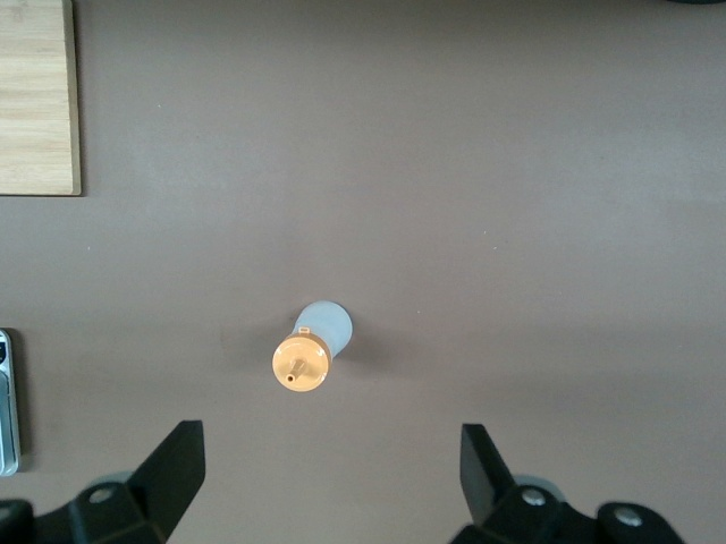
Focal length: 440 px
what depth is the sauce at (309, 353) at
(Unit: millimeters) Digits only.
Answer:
405
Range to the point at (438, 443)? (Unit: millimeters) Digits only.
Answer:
571
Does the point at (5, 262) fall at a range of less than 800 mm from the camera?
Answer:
Yes.
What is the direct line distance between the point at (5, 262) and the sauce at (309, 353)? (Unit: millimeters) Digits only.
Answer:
468
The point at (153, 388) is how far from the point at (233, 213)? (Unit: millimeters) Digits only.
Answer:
259
